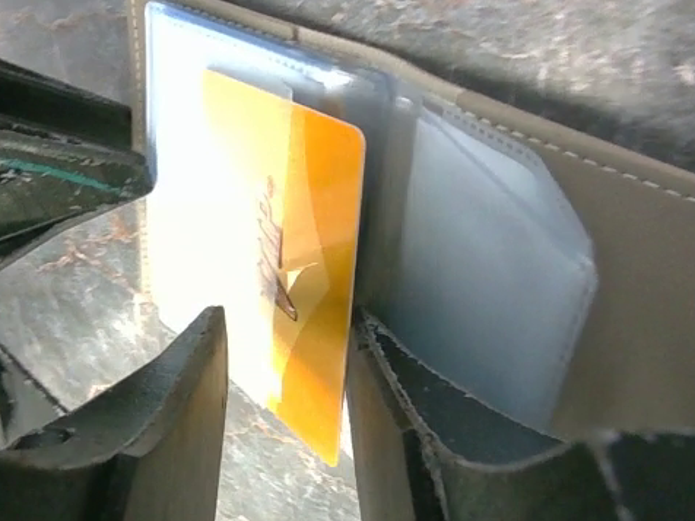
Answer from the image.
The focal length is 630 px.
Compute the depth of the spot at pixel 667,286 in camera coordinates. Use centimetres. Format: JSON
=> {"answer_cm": 10.6}
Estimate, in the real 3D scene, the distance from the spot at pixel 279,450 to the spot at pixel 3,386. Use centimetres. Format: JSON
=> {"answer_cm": 25.9}
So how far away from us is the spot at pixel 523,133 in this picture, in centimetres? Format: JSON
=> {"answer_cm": 11.4}
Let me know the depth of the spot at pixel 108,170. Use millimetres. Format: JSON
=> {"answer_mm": 161}
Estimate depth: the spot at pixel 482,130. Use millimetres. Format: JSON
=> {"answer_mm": 116}
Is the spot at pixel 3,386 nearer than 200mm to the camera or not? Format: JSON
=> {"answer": false}
